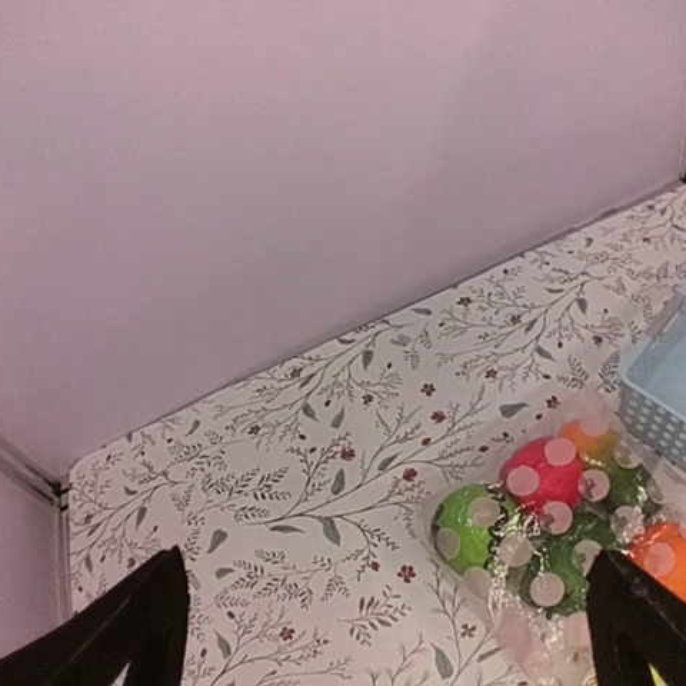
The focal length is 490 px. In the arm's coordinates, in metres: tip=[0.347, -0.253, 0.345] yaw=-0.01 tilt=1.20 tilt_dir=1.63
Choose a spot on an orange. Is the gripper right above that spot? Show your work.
Orange: at (669, 556)
Where the gripper would land: (466, 670)
Offset right in the picture ≈ 0.164 m
Offset up in the picture ≈ 0.057 m
Picture right, in the arm's axes = (cos(yaw), sin(yaw)) = (cos(-0.01), sin(-0.01)) = (1.000, -0.010)
Picture up, in the arm's axes = (-sin(yaw), cos(yaw)) = (0.010, 1.000)
Move = offset right × picture right + offset up × picture up = 0.164 × (1.000, -0.010) + 0.057 × (0.010, 1.000) = (0.165, 0.055) m
Goal = tip + move = (0.347, -0.253) + (0.165, 0.055) = (0.512, -0.198) m
Distance to move = √(0.165² + 0.055²) = 0.174 m
Lined up (within 0.02 m)? 0.174 ≥ 0.02, so no
